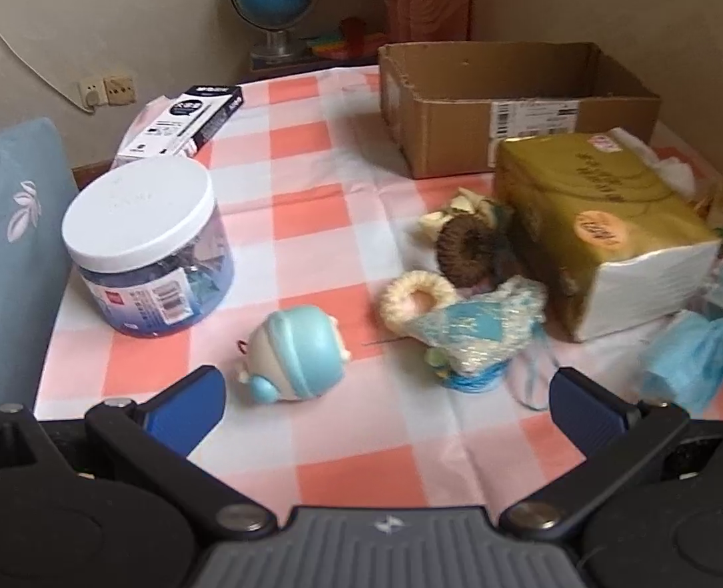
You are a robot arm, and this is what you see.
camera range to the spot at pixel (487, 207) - 31.2 cm
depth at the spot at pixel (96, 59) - 113.8 cm
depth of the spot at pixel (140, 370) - 27.1 cm
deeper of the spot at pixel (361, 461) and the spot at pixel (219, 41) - the spot at pixel (219, 41)
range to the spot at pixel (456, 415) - 24.0 cm
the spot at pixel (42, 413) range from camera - 24.5 cm
